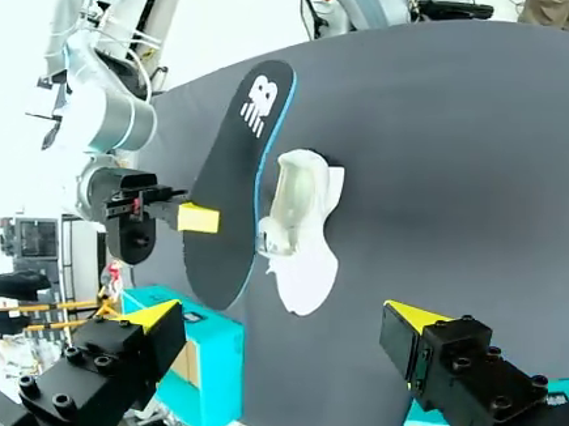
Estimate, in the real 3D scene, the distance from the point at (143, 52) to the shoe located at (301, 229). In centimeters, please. Approximately 335.9 centimeters
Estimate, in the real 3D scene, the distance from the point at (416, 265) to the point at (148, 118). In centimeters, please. Approximately 52.7 centimeters
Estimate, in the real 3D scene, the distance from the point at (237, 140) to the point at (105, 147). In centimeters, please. Approximately 27.7 centimeters
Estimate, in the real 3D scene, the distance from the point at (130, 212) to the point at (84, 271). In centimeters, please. Approximately 326.4 centimeters
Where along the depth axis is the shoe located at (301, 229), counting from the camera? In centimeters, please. Approximately 41.2 centimeters
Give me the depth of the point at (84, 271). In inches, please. Approximately 101.8 inches
